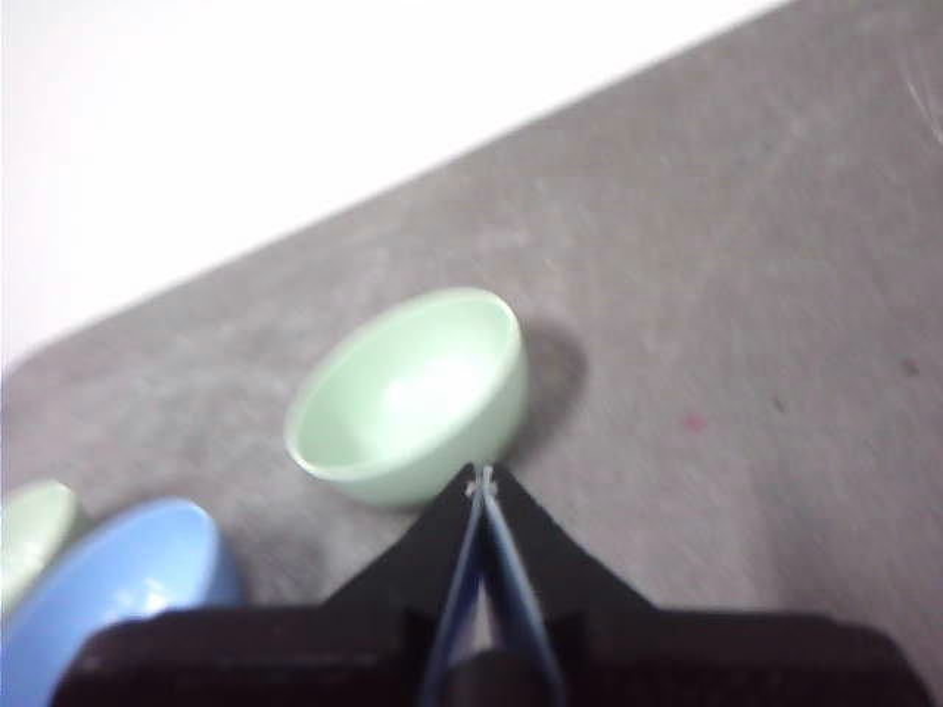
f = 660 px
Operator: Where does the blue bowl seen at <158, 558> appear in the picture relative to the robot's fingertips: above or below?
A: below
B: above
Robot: A
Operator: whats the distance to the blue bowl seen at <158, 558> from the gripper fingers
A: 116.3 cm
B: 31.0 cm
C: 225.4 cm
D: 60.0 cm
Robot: B
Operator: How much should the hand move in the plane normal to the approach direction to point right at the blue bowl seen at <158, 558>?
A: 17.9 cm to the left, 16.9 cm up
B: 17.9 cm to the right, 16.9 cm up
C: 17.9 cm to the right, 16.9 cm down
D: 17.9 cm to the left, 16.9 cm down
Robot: D
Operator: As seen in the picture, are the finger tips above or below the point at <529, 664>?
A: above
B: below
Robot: A
